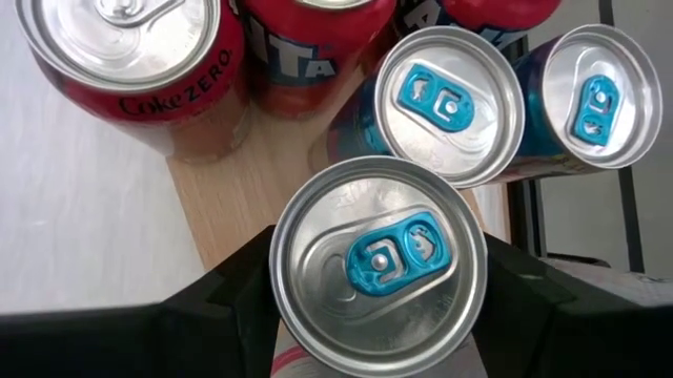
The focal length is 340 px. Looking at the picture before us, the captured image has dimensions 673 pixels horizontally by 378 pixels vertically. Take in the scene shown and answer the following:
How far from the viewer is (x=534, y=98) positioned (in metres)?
0.12

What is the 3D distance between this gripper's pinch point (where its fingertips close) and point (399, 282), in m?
0.03

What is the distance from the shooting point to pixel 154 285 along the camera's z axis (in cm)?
25.0

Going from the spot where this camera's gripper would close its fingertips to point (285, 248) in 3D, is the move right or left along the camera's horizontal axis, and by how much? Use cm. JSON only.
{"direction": "left", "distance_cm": 2.3}

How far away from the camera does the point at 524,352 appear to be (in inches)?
2.66

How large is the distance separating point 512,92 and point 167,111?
113mm

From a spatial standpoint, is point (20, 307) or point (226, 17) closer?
point (226, 17)

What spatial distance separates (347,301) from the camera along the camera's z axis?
3.21 inches

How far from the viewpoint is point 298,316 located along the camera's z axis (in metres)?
0.08

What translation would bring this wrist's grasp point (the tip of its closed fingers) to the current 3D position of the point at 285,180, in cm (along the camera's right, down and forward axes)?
(-4.5, -2.5, 12.3)

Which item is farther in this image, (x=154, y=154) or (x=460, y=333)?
(x=154, y=154)

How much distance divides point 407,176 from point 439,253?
2.1 centimetres

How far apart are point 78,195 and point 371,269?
0.25 m

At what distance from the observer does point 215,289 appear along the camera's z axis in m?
0.07

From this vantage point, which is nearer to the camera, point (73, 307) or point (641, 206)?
point (73, 307)

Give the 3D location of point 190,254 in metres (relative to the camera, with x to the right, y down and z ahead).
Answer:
(-0.109, 0.049, 0.257)

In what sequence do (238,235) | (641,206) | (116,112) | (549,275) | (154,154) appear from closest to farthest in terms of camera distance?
(549,275) < (116,112) < (238,235) < (154,154) < (641,206)

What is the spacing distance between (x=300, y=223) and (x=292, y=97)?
114 mm

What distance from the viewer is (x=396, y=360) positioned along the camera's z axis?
0.08 metres

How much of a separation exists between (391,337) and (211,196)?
6.75 inches

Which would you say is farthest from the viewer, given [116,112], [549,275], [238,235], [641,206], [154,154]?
[641,206]

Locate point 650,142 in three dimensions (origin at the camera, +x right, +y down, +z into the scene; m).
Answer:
(0.111, -0.017, 0.120)

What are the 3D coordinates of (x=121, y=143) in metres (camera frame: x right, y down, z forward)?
(-0.159, -0.035, 0.252)

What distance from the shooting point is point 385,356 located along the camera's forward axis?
78mm

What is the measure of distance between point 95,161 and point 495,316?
0.28 metres

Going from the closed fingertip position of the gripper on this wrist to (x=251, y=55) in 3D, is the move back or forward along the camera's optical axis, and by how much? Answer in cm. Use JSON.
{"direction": "forward", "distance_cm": 4.6}

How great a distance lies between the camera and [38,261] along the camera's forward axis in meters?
0.23
